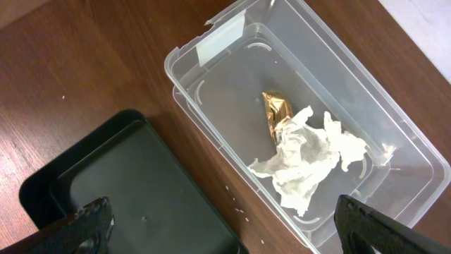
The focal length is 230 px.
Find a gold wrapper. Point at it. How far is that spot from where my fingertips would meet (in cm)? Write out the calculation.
Where the fingertips would meet: at (224, 208), depth: about 9.5 cm
Gold wrapper: at (277, 106), depth: about 33.3 cm
Forward = object depth - fingertip depth = 33.3 - 9.5 = 23.8 cm
Right of the fingertips: about 7.6 cm
Down from the fingertips: about -6.5 cm
Distance = sqrt(forward^2 + right^2 + down^2) = sqrt(23.8^2 + 7.6^2 + (-6.5)^2) = 25.8 cm
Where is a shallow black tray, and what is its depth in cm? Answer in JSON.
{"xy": [121, 166], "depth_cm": 33.6}
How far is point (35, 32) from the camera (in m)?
0.357
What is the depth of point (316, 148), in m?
0.327
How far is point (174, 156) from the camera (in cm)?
33.8
